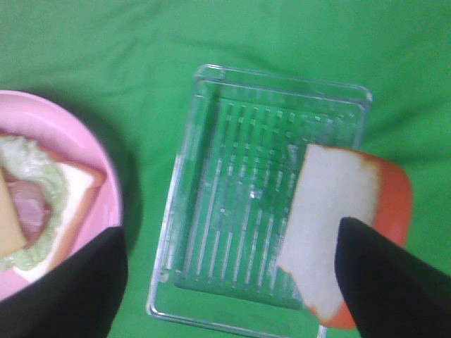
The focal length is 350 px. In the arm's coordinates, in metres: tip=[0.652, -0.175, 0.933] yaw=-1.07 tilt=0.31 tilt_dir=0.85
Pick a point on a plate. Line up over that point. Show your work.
Plate: at (29, 115)
Where the gripper would land: (243, 176)
Error right in the picture ≈ -0.192 m
Error up in the picture ≈ 0.051 m
Picture right, in the arm's axes = (cos(yaw), sin(yaw)) = (cos(-1.07), sin(-1.07)) = (0.480, -0.877)
Picture up, in the arm's axes = (-sin(yaw), cos(yaw)) = (0.877, 0.480)
Move = error right × picture right + error up × picture up = -0.192 × (0.480, -0.877) + 0.051 × (0.877, 0.480) = (-0.047, 0.193) m
Target = tip + move = (0.652, -0.175) + (-0.047, 0.193) = (0.605, 0.018) m
Distance to move = √((-0.047)² + 0.193²) = 0.199 m
Lined up already (within 0.02 m)? 0.199 ≥ 0.02, so no
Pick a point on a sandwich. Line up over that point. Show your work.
Sandwich: at (47, 190)
Where the gripper would land: (243, 176)
Error right in the picture ≈ -0.162 m
Error up in the picture ≈ -0.011 m
Picture right, in the arm's axes = (cos(yaw), sin(yaw)) = (cos(-1.07), sin(-1.07)) = (0.480, -0.877)
Picture up, in the arm's axes = (-sin(yaw), cos(yaw)) = (0.877, 0.480)
Move = error right × picture right + error up × picture up = -0.162 × (0.480, -0.877) + (-0.011) × (0.877, 0.480) = (-0.087, 0.137) m
Target = tip + move = (0.652, -0.175) + (-0.087, 0.137) = (0.565, -0.038) m
Distance to move = √((-0.087)² + 0.137²) = 0.162 m
Lined up already (within 0.02 m)? 0.162 ≥ 0.02, so no
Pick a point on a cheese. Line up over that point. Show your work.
Cheese: at (13, 241)
Where the gripper would land: (243, 176)
Error right in the picture ≈ -0.190 m
Error up in the picture ≈ -0.053 m
Picture right, in the arm's axes = (cos(yaw), sin(yaw)) = (cos(-1.07), sin(-1.07)) = (0.480, -0.877)
Picture up, in the arm's axes = (-sin(yaw), cos(yaw)) = (0.877, 0.480)
Move = error right × picture right + error up × picture up = -0.190 × (0.480, -0.877) + (-0.053) × (0.877, 0.480) = (-0.138, 0.141) m
Target = tip + move = (0.652, -0.175) + (-0.138, 0.141) = (0.514, -0.034) m
Distance to move = √((-0.138)² + 0.141²) = 0.197 m
Lined up already (within 0.02 m)? 0.197 ≥ 0.02, so no
